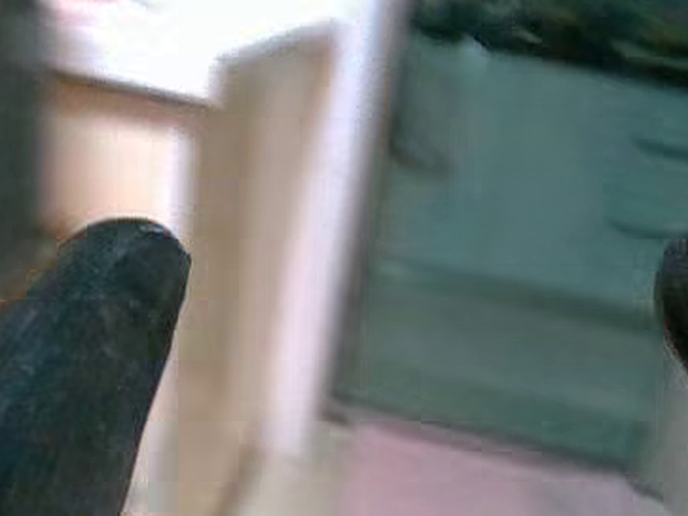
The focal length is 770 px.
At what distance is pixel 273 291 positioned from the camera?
103.3cm

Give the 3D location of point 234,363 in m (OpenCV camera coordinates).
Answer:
(-0.128, 0.120, 0.910)

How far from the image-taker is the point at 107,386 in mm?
75

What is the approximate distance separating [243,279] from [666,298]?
77.7 cm

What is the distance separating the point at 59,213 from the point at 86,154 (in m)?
0.055

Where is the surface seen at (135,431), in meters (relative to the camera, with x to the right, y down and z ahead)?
(-0.022, 0.018, 0.085)

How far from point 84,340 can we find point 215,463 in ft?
2.952

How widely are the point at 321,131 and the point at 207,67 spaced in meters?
0.475

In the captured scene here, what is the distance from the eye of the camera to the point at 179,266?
0.340 ft

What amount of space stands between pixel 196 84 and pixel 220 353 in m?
0.353

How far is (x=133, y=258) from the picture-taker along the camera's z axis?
0.089 meters

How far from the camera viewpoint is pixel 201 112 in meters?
0.607

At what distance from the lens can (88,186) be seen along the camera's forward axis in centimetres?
62.9

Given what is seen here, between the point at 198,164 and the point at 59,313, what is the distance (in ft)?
1.869

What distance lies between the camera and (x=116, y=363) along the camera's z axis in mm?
78

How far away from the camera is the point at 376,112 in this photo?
109.3 centimetres

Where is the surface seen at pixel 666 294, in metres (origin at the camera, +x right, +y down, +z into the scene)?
(0.042, 0.005, 0.100)

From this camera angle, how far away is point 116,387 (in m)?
0.077
